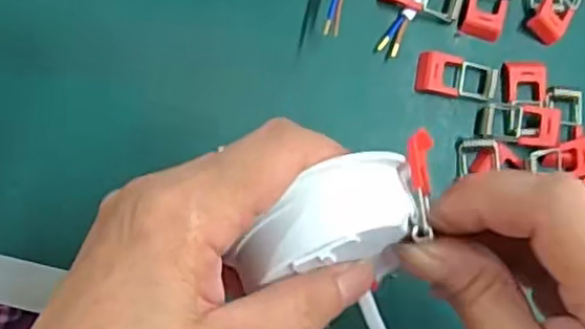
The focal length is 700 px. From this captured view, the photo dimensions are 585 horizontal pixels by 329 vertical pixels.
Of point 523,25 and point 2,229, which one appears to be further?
point 523,25

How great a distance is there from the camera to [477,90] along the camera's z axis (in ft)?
1.080

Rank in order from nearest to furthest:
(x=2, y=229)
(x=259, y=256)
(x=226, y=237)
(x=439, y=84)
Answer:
1. (x=226, y=237)
2. (x=259, y=256)
3. (x=2, y=229)
4. (x=439, y=84)

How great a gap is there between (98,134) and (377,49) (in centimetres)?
13.1

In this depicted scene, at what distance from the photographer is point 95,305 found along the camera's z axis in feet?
0.616

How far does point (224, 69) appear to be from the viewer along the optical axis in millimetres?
319

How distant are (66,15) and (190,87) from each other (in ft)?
0.200

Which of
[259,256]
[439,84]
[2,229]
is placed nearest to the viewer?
[259,256]

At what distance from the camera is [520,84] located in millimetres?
331

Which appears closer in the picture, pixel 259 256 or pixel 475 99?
pixel 259 256

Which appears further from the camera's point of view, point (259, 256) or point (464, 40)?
point (464, 40)

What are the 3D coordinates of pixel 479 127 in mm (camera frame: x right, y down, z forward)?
(86, -17, 327)

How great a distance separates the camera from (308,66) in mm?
321

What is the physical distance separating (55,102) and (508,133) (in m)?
0.205

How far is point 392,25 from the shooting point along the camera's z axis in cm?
32.5

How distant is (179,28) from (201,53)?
0.048ft

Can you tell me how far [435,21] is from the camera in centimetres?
32.9

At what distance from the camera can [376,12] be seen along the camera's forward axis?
32.5 centimetres

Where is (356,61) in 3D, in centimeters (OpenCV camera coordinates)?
(2.9, -4.6, 32.2)

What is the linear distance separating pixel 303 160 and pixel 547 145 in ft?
0.546

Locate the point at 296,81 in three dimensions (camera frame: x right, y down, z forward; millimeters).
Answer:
(2, -37, 321)

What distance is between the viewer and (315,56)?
32.1cm

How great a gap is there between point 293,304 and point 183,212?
0.046m
